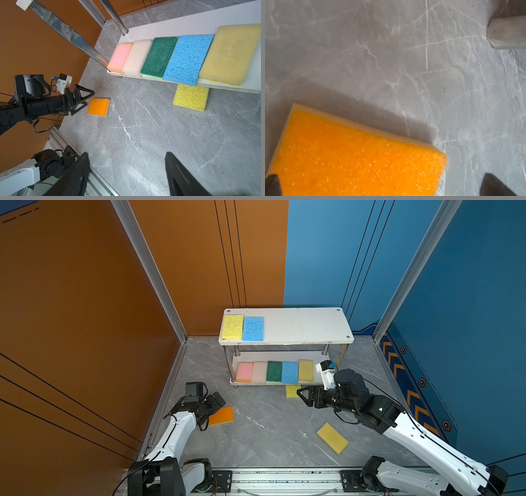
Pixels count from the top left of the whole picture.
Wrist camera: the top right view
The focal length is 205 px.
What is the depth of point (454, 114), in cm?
17.8
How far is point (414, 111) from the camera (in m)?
0.16
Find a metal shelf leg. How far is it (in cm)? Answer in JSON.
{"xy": [511, 35], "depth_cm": 16.5}
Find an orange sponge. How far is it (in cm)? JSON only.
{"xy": [353, 187], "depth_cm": 12.7}
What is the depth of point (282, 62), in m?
0.12
